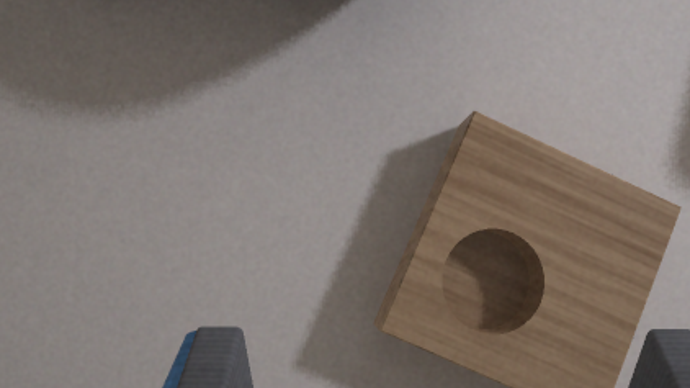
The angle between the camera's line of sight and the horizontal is 83°.
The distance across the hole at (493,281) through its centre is 2.9 cm.
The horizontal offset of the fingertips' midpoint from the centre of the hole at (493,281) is 2.9 cm.
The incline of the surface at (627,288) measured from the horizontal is 0°.
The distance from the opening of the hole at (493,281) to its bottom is 1.3 cm.
